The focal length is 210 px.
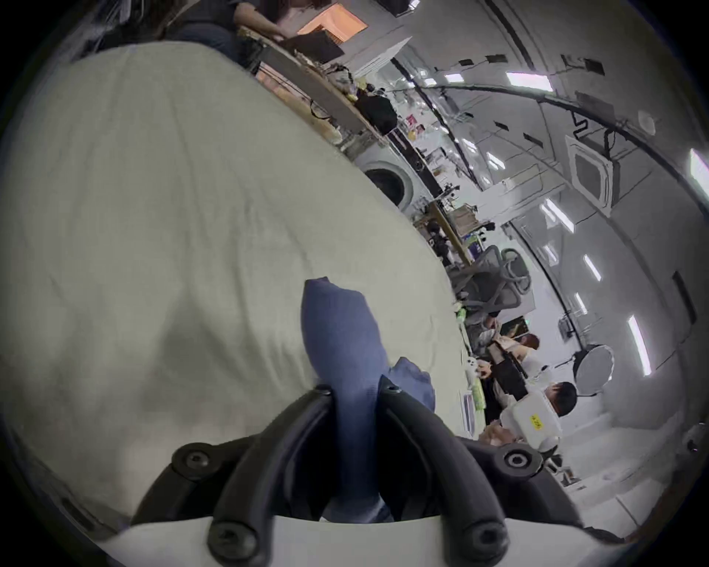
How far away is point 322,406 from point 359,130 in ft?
4.163

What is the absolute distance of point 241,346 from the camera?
204 millimetres

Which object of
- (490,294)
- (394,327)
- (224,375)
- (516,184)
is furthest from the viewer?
(516,184)

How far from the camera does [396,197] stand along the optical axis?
139.6 cm

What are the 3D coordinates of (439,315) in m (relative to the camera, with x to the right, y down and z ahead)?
(0.350, 0.129, 0.822)

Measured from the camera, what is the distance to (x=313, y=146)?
2.042 ft

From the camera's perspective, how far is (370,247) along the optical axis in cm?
57.3

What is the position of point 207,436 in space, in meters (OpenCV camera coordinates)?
(-0.137, 0.141, 0.129)

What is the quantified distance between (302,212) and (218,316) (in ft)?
0.895

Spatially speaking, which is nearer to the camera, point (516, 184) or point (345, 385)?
point (345, 385)

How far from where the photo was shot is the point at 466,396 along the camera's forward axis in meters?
0.698

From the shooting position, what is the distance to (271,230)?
312mm

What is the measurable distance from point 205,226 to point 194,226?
1.5cm

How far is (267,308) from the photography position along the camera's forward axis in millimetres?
251

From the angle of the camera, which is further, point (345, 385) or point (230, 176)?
point (230, 176)

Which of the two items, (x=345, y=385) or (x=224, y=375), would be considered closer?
(x=345, y=385)

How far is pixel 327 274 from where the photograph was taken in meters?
0.378

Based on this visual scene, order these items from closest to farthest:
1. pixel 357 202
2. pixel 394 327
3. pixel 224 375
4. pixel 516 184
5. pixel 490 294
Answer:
1. pixel 224 375
2. pixel 394 327
3. pixel 357 202
4. pixel 490 294
5. pixel 516 184

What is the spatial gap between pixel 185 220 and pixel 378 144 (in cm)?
121.5

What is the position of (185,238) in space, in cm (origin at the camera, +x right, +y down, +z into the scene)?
(-19.9, -5.4, 19.2)

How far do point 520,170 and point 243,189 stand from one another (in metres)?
8.109

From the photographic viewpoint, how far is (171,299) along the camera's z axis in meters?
0.159

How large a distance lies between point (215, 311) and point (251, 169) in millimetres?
279
